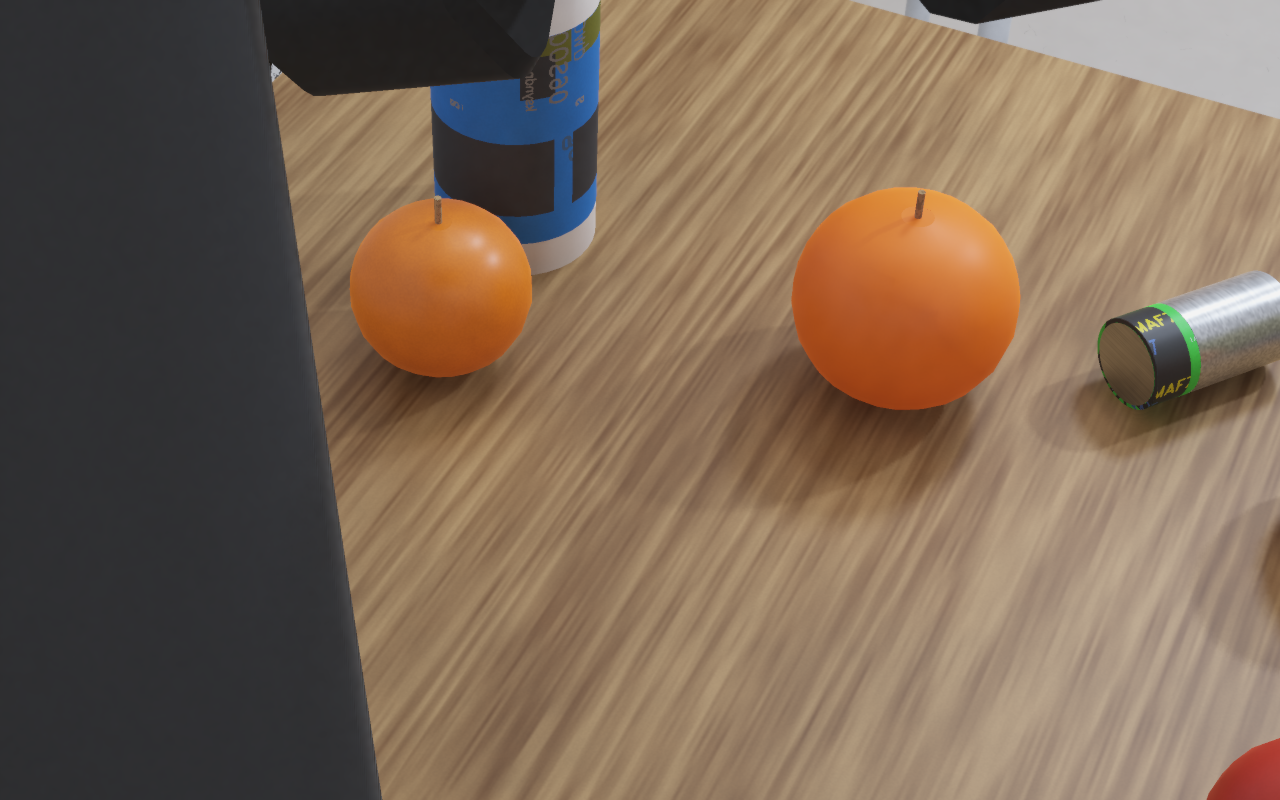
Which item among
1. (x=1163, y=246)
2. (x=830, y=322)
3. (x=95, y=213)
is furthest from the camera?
(x=1163, y=246)

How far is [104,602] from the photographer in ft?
0.863

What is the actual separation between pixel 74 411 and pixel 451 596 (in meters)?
0.406

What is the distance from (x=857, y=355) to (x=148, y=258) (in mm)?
454

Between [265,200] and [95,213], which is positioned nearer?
[95,213]

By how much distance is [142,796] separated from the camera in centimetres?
27.8

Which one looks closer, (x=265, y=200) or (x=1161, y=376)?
(x=265, y=200)

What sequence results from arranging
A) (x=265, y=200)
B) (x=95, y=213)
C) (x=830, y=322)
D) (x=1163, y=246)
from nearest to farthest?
(x=95, y=213)
(x=265, y=200)
(x=830, y=322)
(x=1163, y=246)

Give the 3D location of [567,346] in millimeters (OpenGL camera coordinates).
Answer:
(-26, 19, -738)

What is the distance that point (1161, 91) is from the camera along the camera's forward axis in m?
0.866

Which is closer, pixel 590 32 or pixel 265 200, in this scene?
pixel 265 200

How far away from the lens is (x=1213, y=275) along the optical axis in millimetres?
779

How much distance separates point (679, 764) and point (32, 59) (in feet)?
1.349

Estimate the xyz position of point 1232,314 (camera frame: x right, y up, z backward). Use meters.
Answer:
(0.203, 0.029, -0.714)

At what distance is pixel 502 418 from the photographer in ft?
2.330

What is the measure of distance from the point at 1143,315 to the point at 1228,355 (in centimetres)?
3.3

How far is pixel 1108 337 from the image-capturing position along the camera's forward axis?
72.1 centimetres

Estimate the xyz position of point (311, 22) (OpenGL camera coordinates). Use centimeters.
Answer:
(-7.1, 8.2, -45.3)

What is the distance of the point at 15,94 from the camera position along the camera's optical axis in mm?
231

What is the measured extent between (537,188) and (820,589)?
0.183 metres

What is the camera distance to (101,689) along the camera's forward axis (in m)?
0.269

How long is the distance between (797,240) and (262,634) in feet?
1.731

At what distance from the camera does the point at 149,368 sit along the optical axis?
25.2cm
